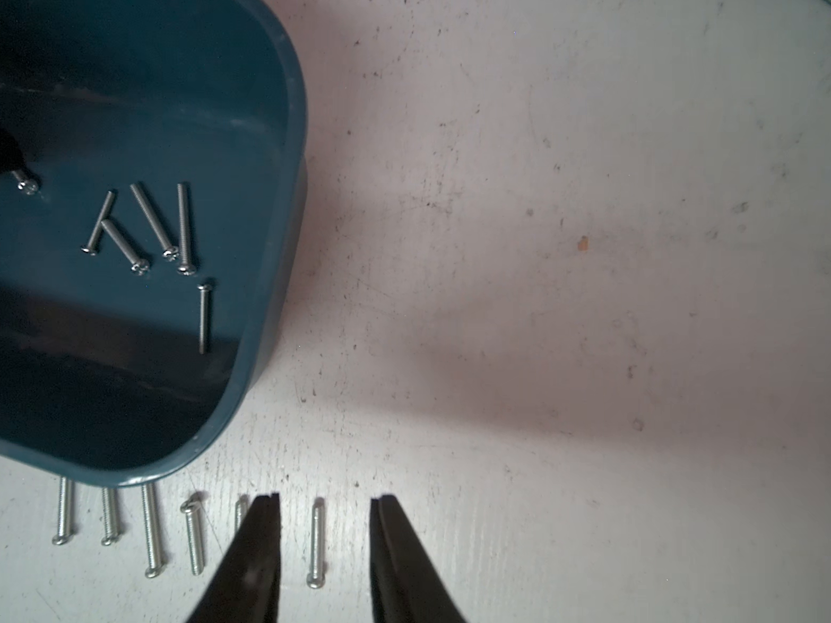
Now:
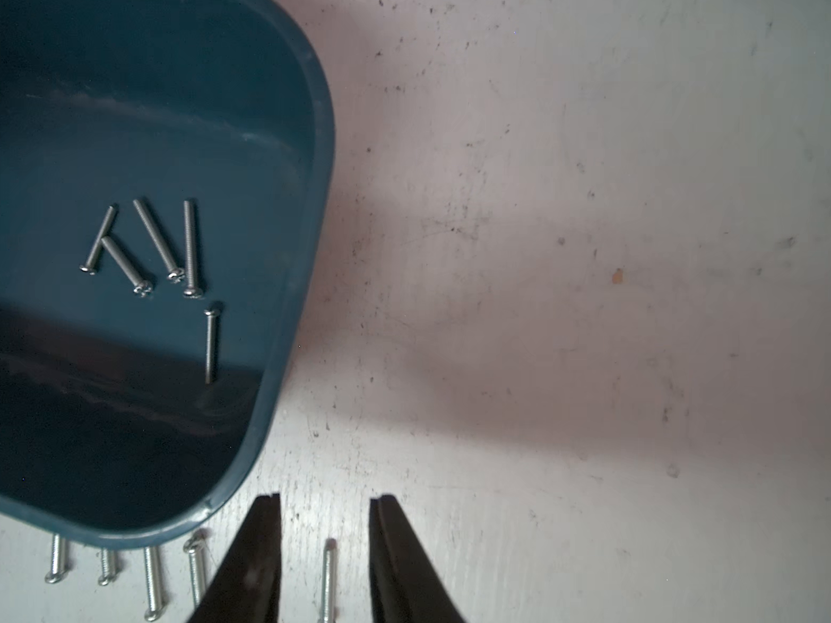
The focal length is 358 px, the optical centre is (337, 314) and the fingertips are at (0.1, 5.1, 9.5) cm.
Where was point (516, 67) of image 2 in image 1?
[485, 51]
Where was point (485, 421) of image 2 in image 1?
[461, 383]
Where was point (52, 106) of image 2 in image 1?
[54, 100]
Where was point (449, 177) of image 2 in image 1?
[424, 156]
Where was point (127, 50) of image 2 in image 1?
[122, 43]
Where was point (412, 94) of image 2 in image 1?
[388, 79]
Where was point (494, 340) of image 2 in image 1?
[469, 306]
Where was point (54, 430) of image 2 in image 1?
[59, 395]
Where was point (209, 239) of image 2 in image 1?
[201, 219]
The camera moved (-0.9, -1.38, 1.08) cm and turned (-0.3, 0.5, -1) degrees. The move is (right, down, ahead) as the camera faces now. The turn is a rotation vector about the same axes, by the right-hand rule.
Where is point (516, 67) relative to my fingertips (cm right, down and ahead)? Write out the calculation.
Match in image 1: (485, 51)
Lens distortion: small
Without the rotation = (485, 51) rotated by (0.3, -0.5, 1) degrees = (486, 52)
Parallax in x = 486 − 516 = -30 px
Pixels from centre = 486 − 337 = 149 px
Depth = (focal length × move right − pixels from centre × move ahead) ÷ parallax = (358 × (-0.9) − 149 × 1.08) ÷ (-30) = (-322.2 − 160.92) ÷ (-30) = -483.12 ÷ (-30) = 16.1 cm
Right of the camera ≈ 8.1 cm
Down from the camera ≈ -10.4 cm
From the fingertips = (right, down, depth) − fingertips = (8.1, -10.4, 16.1) − (0.1, 5.1, 9.5) = (8.0, -15.5, 6.6) cm
Is that point where the fingertips would close? no
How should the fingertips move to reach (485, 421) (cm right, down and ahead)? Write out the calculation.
Match in image 1: (461, 383)
Lens distortion: small
Without the rotation = (461, 383) rotated by (0.3, -0.5, 1) degrees = (456, 383)
Parallax in y = 383 − 421 = -38 px
Pixels from centre = 383 − 314 = 69 px
Depth = (focal length × move down − pixels from centre × move ahead) ÷ parallax = (358 × (-1.38) − 69 × 1.08) ÷ (-38) = (-494.04 − 74.52) ÷ (-38) = -568.56 ÷ (-38) = 15.0 cm
Right of the camera ≈ 6.2 cm
Down from the camera ≈ 4.2 cm
From the fingertips = (right, down, depth) − fingertips = (6.2, 4.2, 15.0) − (0.1, 5.1, 9.5) = (6.1, -0.9, 5.5) cm
Is that point where the fingertips would close? no
